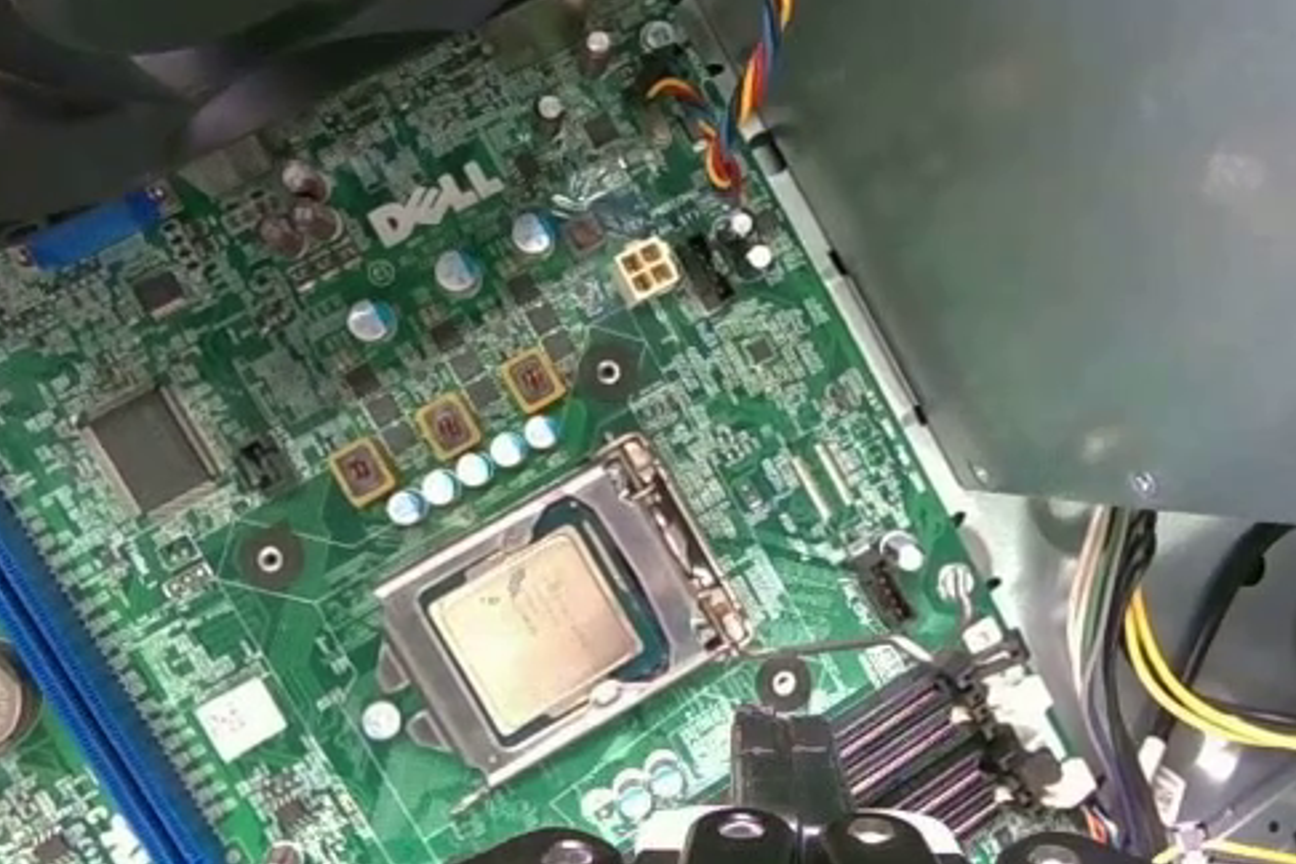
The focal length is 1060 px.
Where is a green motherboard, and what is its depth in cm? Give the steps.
Pixel: (198, 406)
Edge pixels: (104, 654), (816, 273)
Apparent span = √((816 − 104)² + (654 − 273)²) = 808 px
Physical span ≈ 16.0 cm
Depth = focal length × physical span / apparent span = 1060 × 16.0 / 808 = 21.0 cm
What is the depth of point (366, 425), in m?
0.209
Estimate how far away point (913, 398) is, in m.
0.239
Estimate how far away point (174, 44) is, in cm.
12.3
